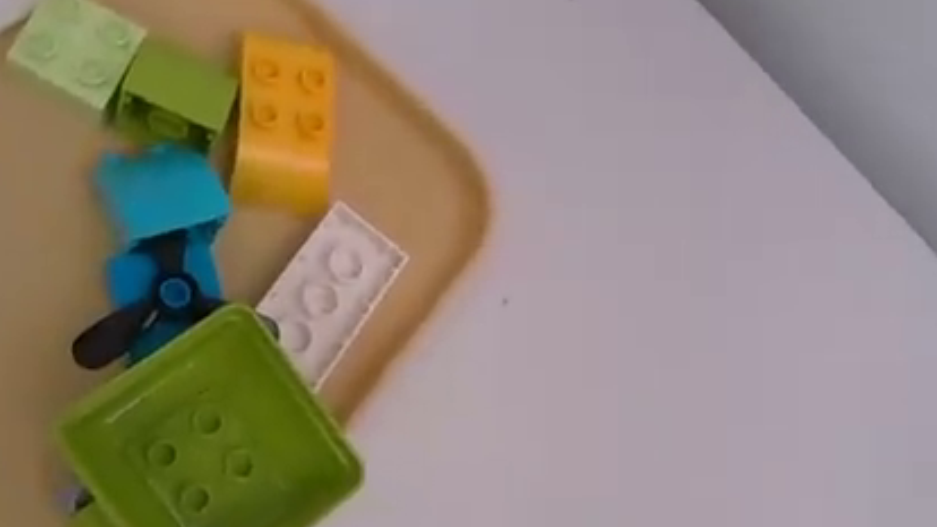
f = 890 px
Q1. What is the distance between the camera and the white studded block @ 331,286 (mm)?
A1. 299 mm

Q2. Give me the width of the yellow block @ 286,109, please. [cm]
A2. 3.1 cm

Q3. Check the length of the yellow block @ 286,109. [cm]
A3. 5.6 cm

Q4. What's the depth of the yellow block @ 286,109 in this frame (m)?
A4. 0.297 m

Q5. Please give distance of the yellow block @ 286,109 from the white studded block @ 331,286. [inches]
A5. 2.4 in

